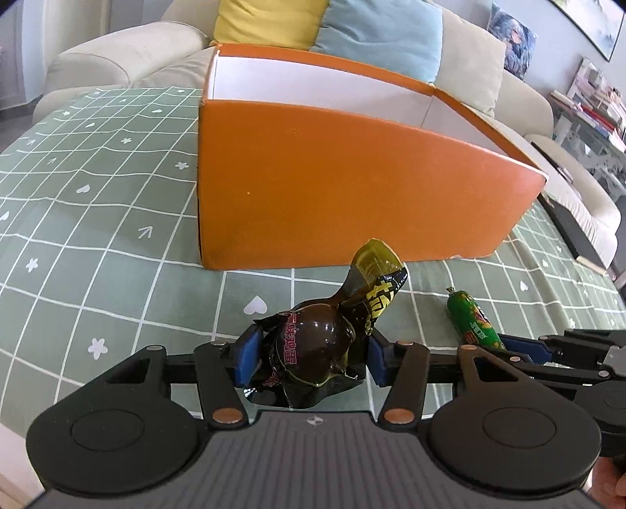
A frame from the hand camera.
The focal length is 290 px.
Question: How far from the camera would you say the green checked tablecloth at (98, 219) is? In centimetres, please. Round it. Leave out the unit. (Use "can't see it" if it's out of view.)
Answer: 21

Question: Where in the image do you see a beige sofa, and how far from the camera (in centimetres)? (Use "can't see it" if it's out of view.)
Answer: (117, 51), 45 cm

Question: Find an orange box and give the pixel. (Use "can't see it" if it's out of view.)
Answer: (353, 195)

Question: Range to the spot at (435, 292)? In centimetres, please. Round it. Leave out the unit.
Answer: 25

